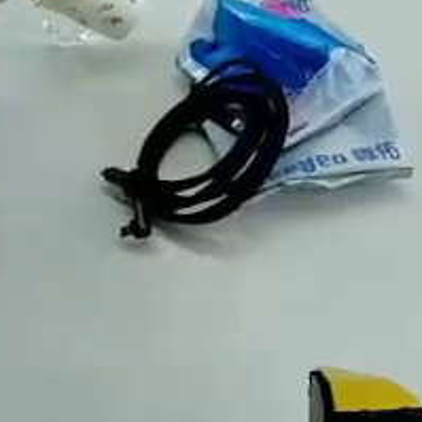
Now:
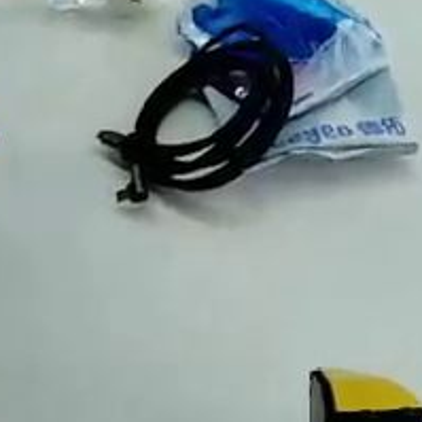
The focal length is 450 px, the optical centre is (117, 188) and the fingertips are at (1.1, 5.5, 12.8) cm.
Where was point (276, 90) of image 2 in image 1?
[272, 121]
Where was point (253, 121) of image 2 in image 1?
[250, 153]
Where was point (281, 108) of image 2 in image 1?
[276, 139]
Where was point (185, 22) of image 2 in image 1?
[183, 56]
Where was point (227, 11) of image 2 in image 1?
[224, 44]
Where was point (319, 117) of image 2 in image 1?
[314, 146]
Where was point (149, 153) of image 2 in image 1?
[151, 189]
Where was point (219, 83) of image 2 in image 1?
[217, 117]
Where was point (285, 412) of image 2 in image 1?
out of view
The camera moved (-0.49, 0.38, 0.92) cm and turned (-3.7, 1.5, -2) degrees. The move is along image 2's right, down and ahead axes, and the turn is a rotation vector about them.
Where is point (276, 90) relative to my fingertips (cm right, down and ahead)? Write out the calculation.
Same point in image 1: (272, 121)
Lens distortion: too large to triangulate
Depth ≈ 21.6 cm
Right of the camera ≈ 8.1 cm
Down from the camera ≈ -5.0 cm
Offset = (right, down, depth) - fingertips = (8.1, -5.0, 21.6) - (1.1, 5.5, 12.8) = (7.0, -10.5, 8.8) cm
Is that point where the fingertips would close? no
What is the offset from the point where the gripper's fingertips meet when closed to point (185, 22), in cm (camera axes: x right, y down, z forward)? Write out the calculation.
Same point in image 1: (183, 56)
Lens distortion: too large to triangulate
Depth ≈ 31.5 cm
Right of the camera ≈ 5.0 cm
Down from the camera ≈ -12.4 cm
Offset = (right, down, depth) - fingertips = (5.0, -12.4, 31.5) - (1.1, 5.5, 12.8) = (3.9, -17.9, 18.7) cm
Is that point where the fingertips would close? no
